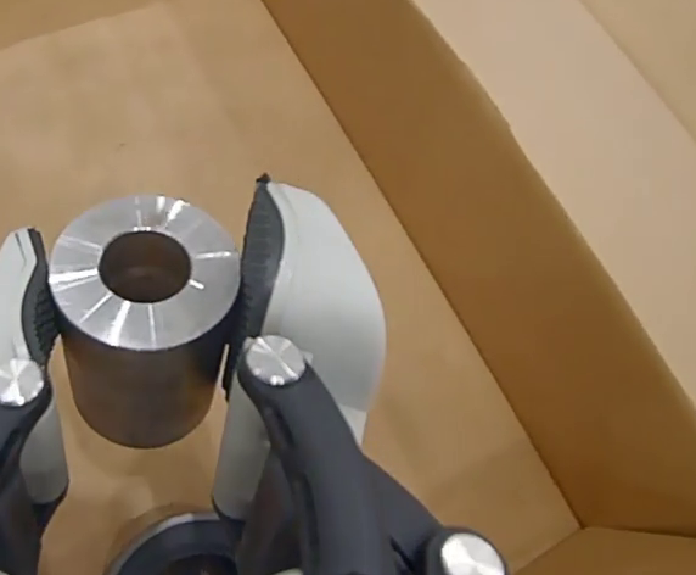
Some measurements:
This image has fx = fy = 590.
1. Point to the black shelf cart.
I can't answer that: there isn't a black shelf cart in the photo.
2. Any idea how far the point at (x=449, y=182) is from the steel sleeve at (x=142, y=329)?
approximately 14.5 cm
